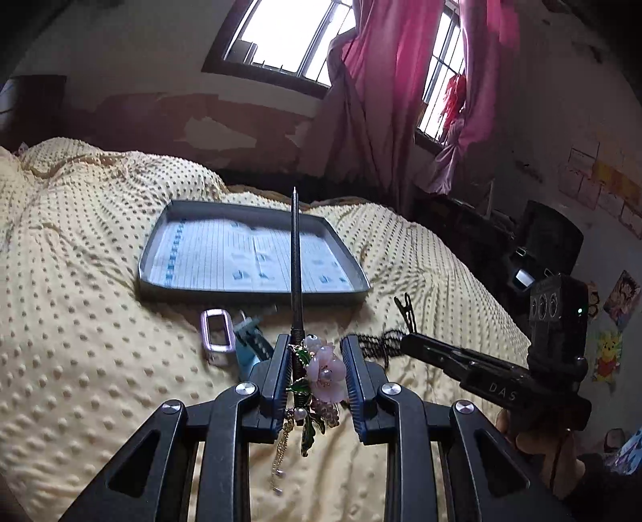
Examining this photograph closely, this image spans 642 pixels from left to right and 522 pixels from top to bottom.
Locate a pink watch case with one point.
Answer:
(218, 331)

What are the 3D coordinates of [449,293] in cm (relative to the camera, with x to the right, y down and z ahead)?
(29.2, 3.0, 49.0)

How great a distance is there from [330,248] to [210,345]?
1.138ft

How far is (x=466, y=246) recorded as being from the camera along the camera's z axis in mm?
1285

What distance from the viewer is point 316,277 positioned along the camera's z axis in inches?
16.76

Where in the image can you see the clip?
[379,341]

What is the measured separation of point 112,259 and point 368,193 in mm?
1273

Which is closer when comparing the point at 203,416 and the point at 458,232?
the point at 203,416

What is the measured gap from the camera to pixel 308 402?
0.314ft

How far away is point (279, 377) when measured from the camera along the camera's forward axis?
8.4 cm

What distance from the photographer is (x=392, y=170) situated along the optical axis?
1.173 meters

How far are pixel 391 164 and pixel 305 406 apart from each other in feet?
4.297

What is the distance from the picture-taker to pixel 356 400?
79 mm

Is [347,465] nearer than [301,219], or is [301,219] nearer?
[347,465]

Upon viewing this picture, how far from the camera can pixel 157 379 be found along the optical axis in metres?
0.175

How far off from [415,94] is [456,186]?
0.678 meters

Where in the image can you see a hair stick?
[296, 257]

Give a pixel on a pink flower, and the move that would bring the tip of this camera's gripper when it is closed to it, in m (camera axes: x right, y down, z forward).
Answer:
[327,372], offset (0.005, 0.004, -0.032)

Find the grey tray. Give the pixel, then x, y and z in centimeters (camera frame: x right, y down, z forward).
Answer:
(253, 295), at (-8.2, 2.0, 31.0)

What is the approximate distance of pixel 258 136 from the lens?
1.044 metres

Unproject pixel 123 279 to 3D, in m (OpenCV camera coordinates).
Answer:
(-0.244, -0.001, 0.242)

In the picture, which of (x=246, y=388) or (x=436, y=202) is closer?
(x=246, y=388)
